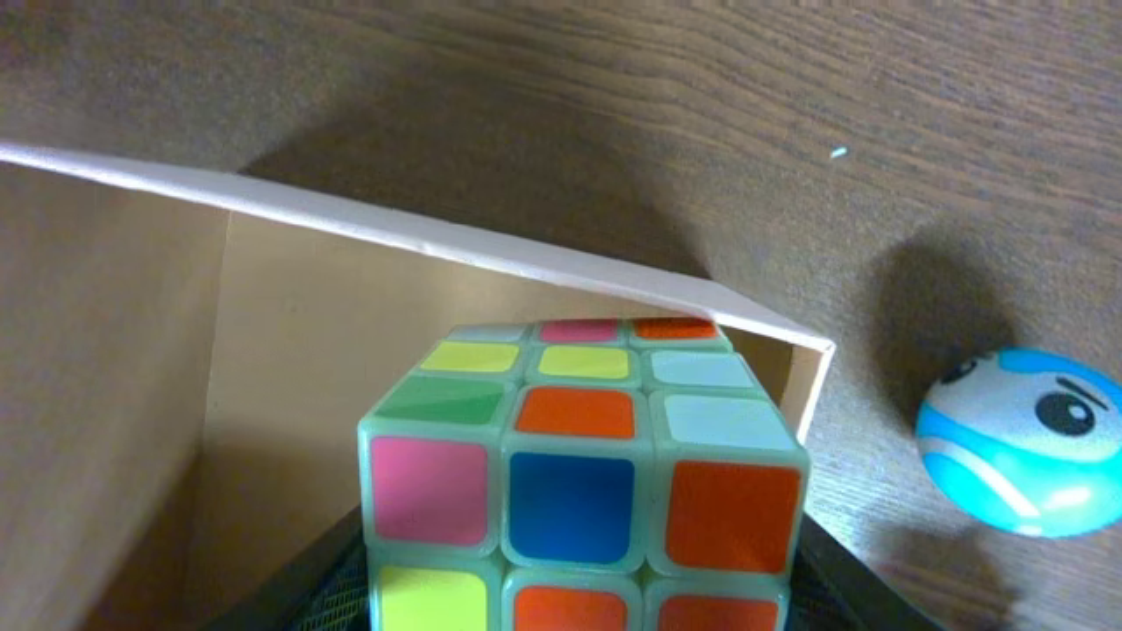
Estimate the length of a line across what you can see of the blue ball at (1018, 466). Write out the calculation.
Actual span ≈ 5.7 cm
Edge pixels: (1018, 347), (1018, 533)
Span in pixels = 533 - 347 = 186 px
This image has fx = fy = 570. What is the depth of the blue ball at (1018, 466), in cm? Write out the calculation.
Distance from the camera = focal length × actual span / span in pixels = 570 × 5.7 / 186 = 17.5 cm
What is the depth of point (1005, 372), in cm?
17.5
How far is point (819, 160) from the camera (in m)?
0.202
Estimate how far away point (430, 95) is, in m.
0.204
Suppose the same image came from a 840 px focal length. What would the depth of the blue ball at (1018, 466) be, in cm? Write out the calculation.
Distance from the camera = focal length × actual span / span in pixels = 840 × 5.7 / 186 = 25.7 cm
